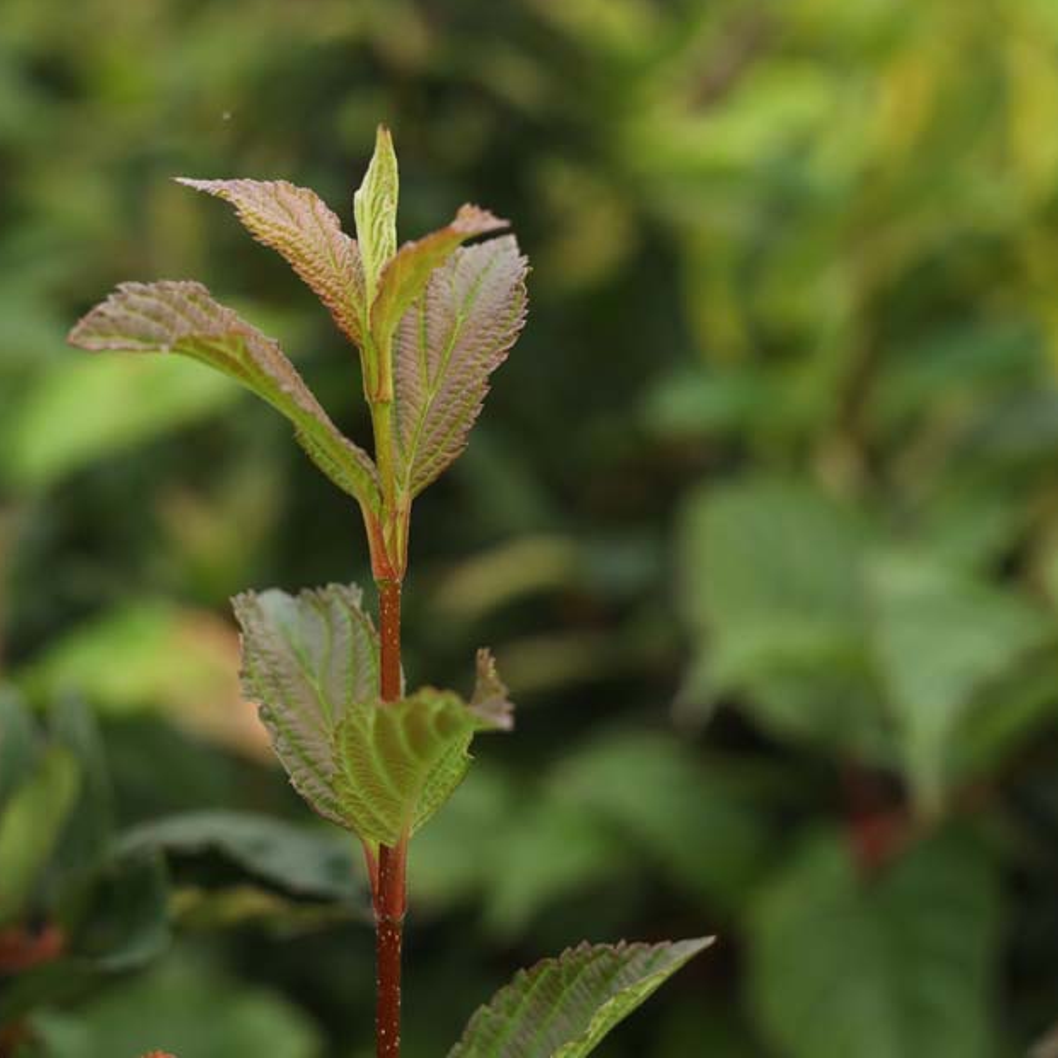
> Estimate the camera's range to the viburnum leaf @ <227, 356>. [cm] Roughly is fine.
around 41 centimeters
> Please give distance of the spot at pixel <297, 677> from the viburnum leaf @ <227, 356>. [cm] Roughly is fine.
around 6 centimeters
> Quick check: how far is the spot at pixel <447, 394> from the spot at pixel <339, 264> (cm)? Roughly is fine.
around 3 centimeters
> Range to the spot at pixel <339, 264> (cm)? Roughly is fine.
around 42 centimeters
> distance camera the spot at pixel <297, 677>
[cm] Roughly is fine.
around 44 centimeters
